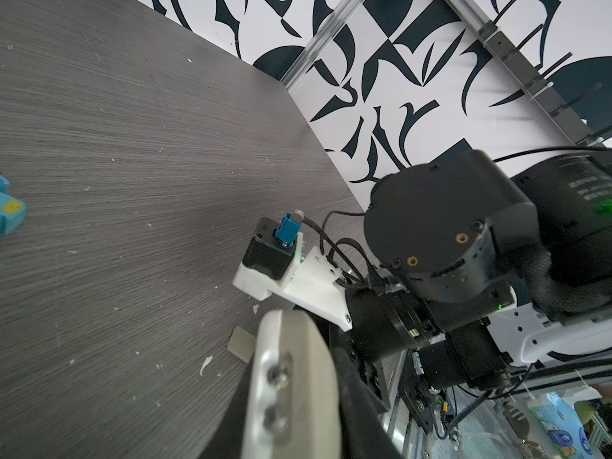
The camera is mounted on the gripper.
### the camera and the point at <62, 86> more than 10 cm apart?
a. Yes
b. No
a

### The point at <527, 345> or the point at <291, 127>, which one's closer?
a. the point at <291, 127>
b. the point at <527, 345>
b

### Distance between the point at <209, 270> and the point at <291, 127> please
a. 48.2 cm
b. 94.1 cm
a

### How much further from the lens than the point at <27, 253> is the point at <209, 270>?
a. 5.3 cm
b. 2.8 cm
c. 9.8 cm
c

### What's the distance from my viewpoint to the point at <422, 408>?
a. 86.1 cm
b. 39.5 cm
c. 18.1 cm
b

